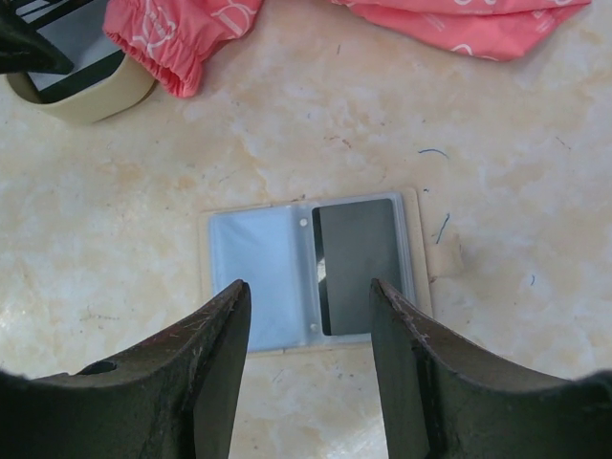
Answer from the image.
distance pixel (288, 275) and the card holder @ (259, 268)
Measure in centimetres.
2.1 centimetres

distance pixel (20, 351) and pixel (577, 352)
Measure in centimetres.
39.5 centimetres

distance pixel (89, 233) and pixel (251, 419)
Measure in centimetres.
18.4 centimetres

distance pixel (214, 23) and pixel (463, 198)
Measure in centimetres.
20.9 centimetres

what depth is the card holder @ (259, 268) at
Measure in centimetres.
28.5 centimetres

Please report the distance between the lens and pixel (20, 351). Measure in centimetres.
31.9 centimetres

